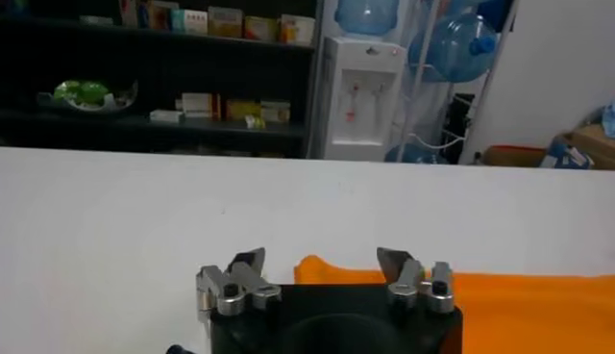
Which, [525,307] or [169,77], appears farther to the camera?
[169,77]

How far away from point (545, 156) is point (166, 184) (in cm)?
232.4

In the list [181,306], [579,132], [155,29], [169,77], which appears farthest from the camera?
[579,132]

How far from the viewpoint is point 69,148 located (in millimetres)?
1614

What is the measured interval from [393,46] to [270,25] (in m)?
0.565

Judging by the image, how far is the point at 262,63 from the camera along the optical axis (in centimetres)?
157.4

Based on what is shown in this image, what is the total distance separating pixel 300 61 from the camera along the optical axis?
62.17 inches

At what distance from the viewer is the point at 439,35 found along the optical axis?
52.81 inches

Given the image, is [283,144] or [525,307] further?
[283,144]

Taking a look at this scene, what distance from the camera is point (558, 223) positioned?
0.341 metres

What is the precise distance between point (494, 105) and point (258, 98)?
4.550ft

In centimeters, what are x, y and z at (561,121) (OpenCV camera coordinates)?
(158.2, -36.7, 196.6)

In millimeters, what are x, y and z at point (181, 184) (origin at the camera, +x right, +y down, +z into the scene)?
(-137, 4, 334)

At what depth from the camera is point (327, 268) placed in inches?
9.43

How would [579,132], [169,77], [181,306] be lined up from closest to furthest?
[181,306] → [169,77] → [579,132]

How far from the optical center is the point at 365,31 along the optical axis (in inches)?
51.54

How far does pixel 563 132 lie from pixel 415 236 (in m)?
2.317

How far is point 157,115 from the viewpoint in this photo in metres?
1.421

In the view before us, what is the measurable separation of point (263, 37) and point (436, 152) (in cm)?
105.8

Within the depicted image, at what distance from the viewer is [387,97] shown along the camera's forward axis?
4.521ft

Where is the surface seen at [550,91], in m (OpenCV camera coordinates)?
(1.429, -0.525, 1.862)

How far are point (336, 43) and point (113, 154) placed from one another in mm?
1078

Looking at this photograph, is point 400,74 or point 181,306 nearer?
point 181,306
